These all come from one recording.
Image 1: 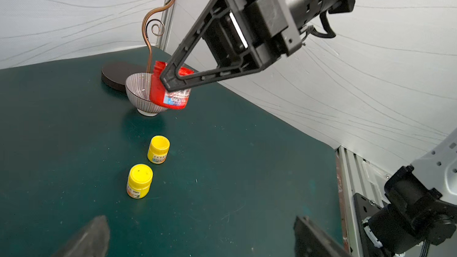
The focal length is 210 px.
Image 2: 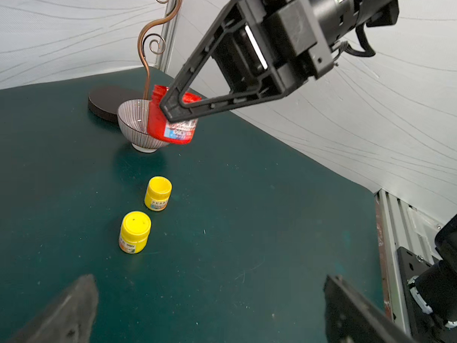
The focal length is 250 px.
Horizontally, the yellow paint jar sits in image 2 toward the left.
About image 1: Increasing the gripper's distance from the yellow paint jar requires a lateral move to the right.
